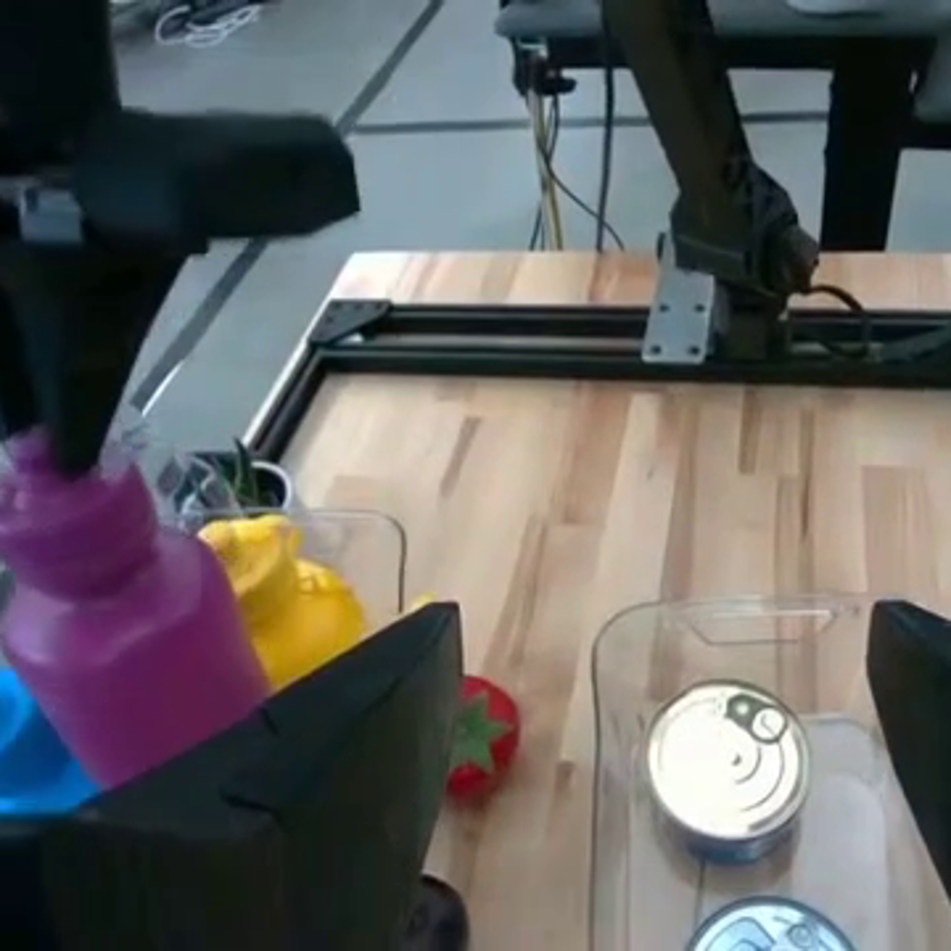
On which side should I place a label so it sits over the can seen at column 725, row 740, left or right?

Right.

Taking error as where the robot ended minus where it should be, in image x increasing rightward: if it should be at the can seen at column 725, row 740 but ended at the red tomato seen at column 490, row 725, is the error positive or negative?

Negative.

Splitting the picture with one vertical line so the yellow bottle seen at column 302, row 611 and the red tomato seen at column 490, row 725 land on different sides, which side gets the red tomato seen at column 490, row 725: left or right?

Right.

